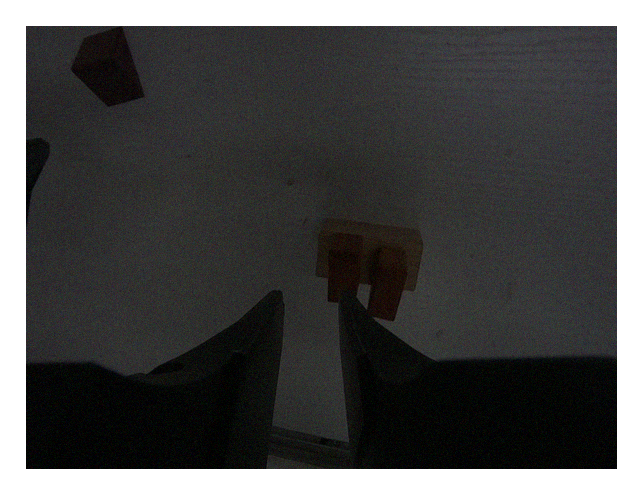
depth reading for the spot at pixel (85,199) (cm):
26
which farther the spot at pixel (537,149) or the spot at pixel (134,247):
spot at pixel (134,247)
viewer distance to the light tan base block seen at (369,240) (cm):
21
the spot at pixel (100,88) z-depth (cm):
22
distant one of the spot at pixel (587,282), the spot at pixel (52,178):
spot at pixel (52,178)
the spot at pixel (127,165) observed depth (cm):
25
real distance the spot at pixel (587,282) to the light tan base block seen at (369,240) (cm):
14
